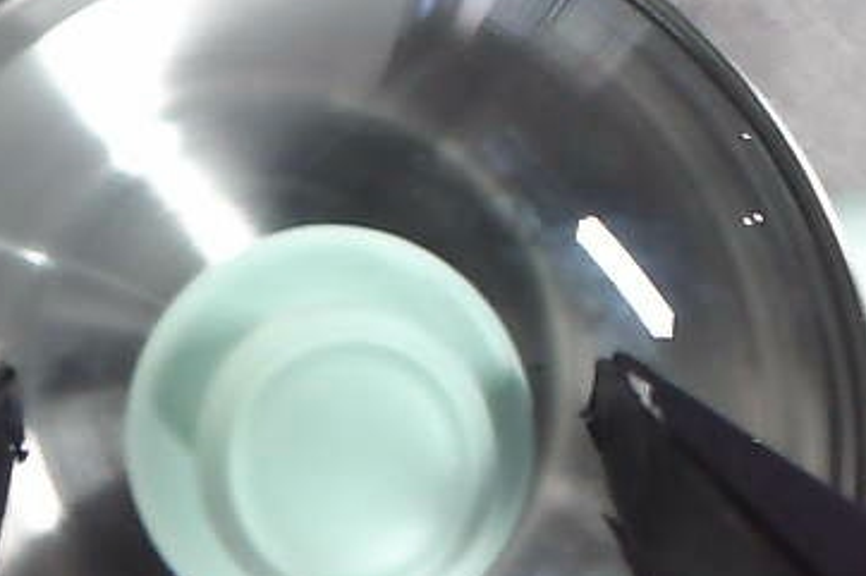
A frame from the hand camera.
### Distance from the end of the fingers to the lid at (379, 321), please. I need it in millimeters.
Roughly 16 mm.

